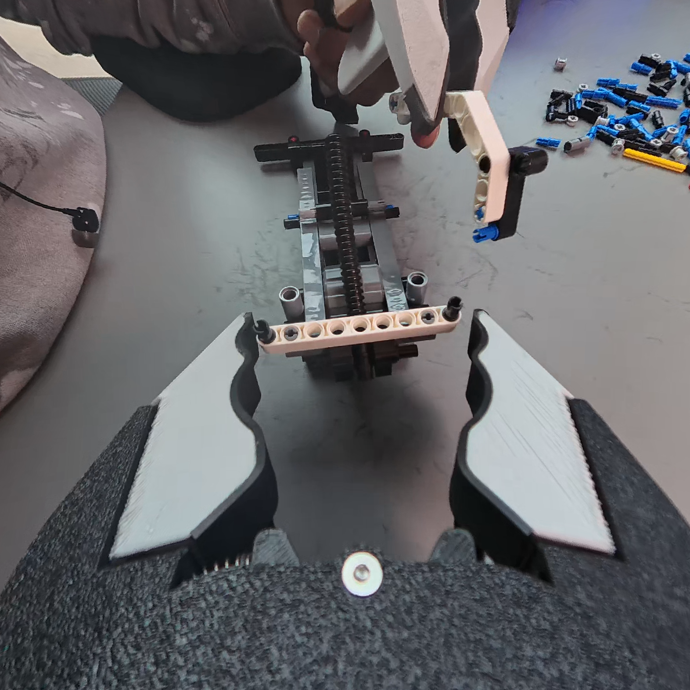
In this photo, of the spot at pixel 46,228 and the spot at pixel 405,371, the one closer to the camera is the spot at pixel 405,371.
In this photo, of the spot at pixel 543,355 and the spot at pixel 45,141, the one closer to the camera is the spot at pixel 543,355.
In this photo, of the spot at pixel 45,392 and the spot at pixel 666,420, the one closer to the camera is the spot at pixel 666,420.
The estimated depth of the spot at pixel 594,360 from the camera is 176 millimetres.
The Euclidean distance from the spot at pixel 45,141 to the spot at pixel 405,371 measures 245 millimetres.
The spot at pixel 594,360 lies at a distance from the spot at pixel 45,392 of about 280 millimetres.
